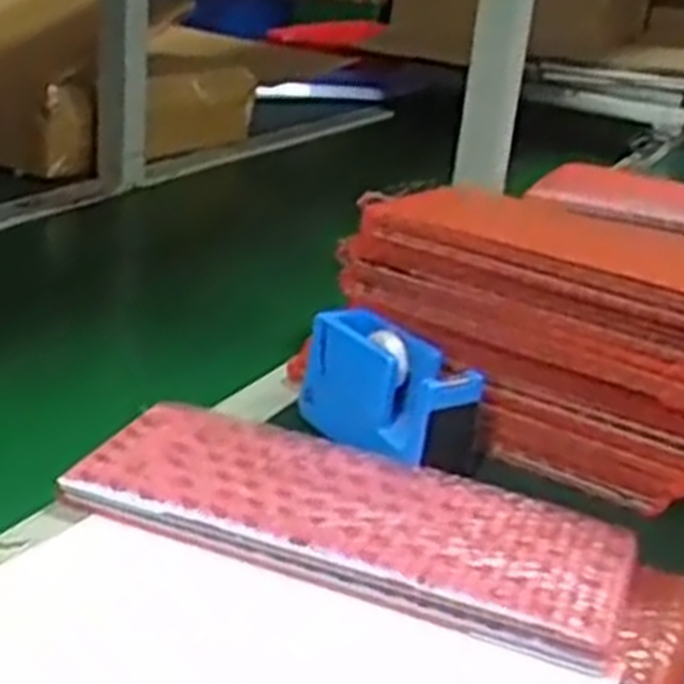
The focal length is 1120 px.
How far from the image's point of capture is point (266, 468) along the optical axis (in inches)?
26.72

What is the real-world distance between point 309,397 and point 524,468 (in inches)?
6.07

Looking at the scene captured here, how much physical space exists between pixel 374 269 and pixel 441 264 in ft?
0.185

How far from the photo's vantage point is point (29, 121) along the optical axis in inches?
52.84

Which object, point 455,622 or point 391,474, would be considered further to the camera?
point 391,474

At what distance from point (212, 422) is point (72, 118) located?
71.5 cm

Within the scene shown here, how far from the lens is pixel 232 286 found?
1168 mm

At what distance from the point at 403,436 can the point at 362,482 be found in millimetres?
48

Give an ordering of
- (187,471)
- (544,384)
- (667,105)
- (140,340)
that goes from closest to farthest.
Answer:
(187,471), (544,384), (140,340), (667,105)

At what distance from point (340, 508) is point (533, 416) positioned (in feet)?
0.559

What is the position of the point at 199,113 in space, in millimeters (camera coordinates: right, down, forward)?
(-197, -313, 1540)

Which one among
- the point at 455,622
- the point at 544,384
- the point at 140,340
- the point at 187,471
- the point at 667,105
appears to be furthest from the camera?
the point at 667,105

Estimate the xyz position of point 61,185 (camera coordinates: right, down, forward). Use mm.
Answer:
(-333, -185, 1322)

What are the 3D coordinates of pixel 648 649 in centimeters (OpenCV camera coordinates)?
(15.7, 15.9, 58.2)

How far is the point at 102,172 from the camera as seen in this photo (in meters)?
1.364

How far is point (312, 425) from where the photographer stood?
777mm

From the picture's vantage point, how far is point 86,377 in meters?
1.207

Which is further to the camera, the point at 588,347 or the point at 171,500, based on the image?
the point at 588,347

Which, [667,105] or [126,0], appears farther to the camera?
[667,105]

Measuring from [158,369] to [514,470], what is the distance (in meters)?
0.499

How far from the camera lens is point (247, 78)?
157.2cm

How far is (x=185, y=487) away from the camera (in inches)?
25.09

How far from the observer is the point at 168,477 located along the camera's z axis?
644 millimetres
